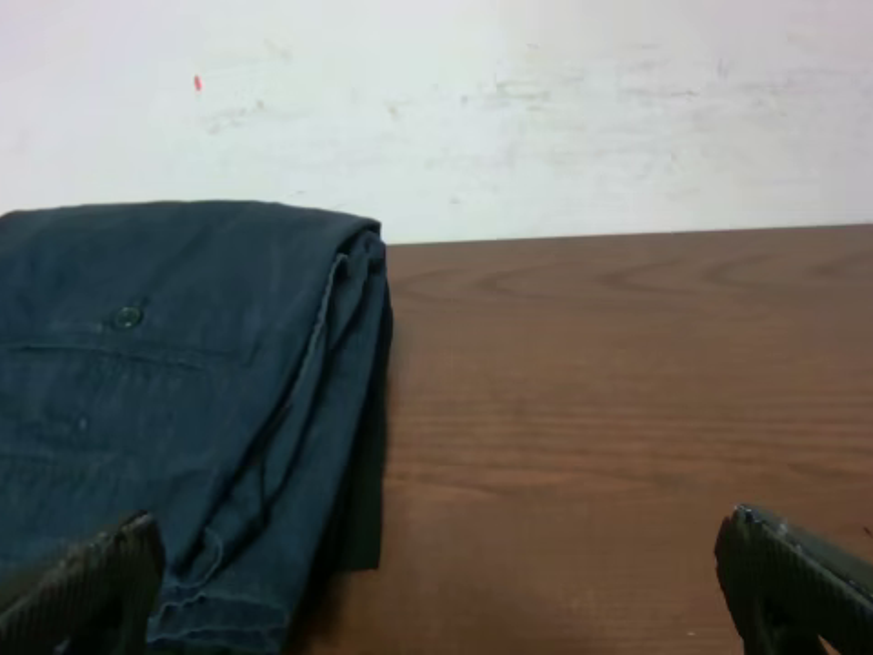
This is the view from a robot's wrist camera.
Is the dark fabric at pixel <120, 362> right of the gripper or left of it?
Left.
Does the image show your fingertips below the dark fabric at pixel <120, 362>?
Yes.
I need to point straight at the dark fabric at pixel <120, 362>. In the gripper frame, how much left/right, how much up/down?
Left by 0.147 m and down by 0.060 m.
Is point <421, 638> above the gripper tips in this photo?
No.
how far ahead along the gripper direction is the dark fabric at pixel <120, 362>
0.162 m.
